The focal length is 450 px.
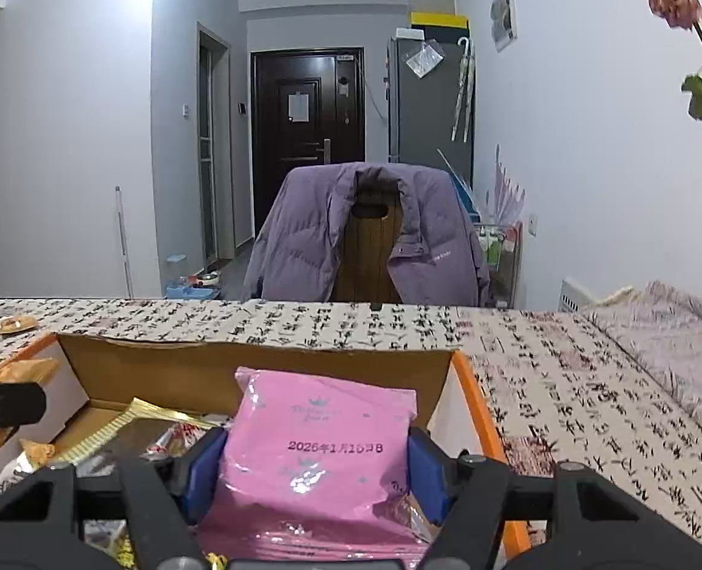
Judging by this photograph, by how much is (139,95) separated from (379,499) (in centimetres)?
286.6

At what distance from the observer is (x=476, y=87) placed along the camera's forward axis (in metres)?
2.686

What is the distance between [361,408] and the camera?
0.460 feet

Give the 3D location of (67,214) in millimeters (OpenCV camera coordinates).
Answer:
(-1854, -514, 2552)

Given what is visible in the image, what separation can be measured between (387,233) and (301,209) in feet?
0.742

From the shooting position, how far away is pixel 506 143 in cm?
209.2

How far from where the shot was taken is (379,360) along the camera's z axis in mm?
306

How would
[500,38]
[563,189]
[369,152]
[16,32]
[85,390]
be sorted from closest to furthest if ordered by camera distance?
[85,390] → [563,189] → [500,38] → [16,32] → [369,152]

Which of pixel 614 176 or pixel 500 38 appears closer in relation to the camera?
pixel 614 176

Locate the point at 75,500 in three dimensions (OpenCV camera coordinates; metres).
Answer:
(-0.050, 0.039, 0.065)

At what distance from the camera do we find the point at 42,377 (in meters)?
0.166

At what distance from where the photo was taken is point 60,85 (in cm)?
231.4

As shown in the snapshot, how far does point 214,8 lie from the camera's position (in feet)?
10.717

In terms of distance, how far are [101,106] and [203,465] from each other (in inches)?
116.95

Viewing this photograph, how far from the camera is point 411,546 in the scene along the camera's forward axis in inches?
4.16

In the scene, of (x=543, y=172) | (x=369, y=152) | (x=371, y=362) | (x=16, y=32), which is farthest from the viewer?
(x=369, y=152)

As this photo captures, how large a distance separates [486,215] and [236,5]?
336.7 centimetres

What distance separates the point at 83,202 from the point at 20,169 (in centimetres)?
62.3

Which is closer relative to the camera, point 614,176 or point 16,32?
point 614,176

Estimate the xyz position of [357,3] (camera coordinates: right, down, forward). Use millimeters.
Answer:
(122, -2815, 3871)

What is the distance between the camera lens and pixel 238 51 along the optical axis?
157.13 inches

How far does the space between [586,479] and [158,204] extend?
9.456 ft

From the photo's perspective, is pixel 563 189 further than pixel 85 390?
Yes
